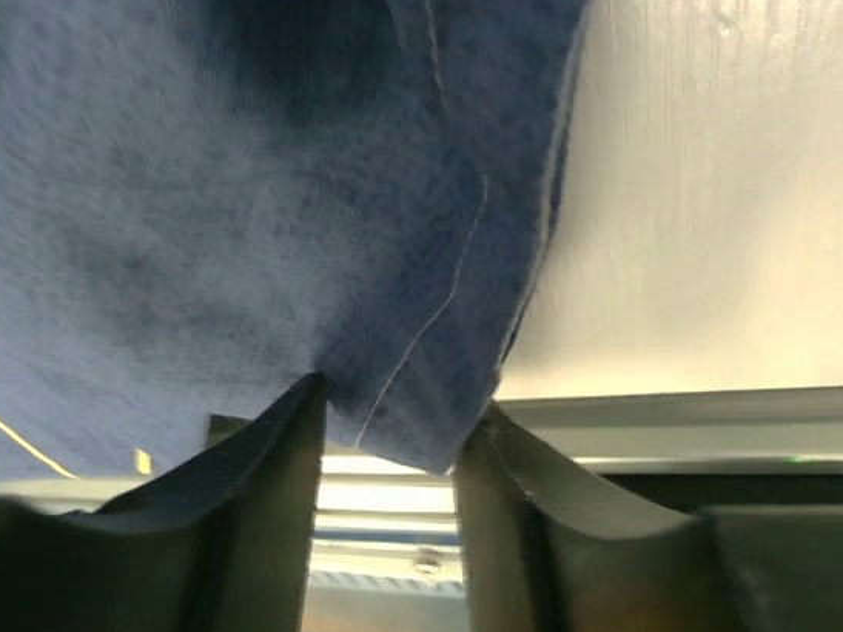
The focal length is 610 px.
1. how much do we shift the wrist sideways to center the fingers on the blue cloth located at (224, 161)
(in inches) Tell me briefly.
1.1 inches to the left.
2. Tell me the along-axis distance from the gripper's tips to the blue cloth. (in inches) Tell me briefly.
Around 0.3 inches forward.
